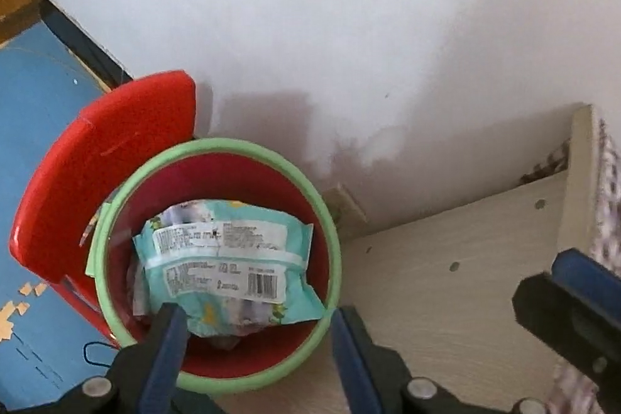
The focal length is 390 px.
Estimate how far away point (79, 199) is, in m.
0.398
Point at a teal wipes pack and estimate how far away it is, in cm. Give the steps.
Position in the image: (231, 262)
Edges: (221, 200), (230, 335)
Size in the image = sqrt((230 - 221)^2 + (335 - 200)^2) = 135 px
Physical size ≈ 14.7 cm
Depth = focal length * physical size / size in the image = 390 * 14.7 / 135 = 42.5 cm
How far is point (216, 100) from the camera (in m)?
0.632
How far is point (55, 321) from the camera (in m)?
0.709
